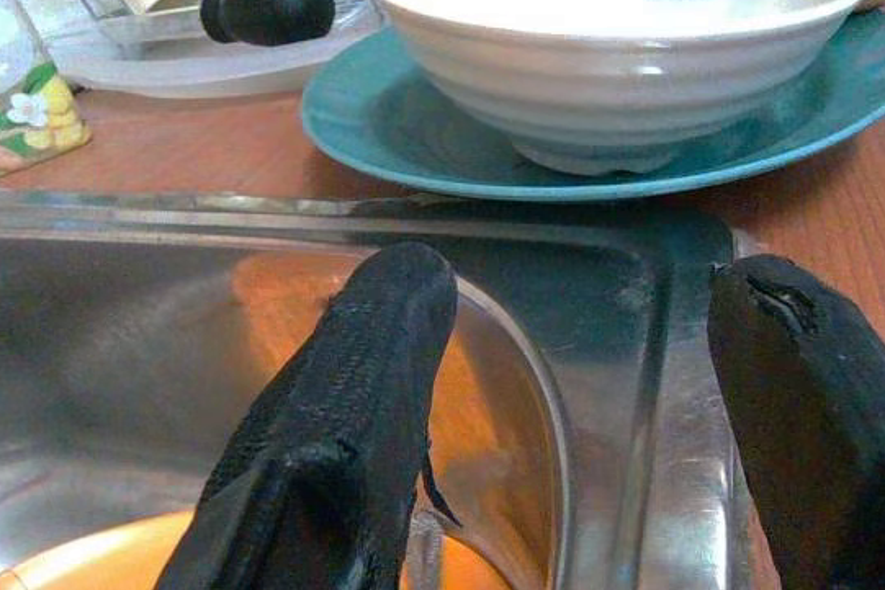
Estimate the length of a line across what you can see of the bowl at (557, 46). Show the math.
Physical size ≈ 12.2 cm
Endpoints: (408, 46), (822, 46)
Size in pixels = 822 − 408 = 414 px
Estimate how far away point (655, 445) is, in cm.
14.6
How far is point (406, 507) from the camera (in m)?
0.074
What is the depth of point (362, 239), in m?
0.235
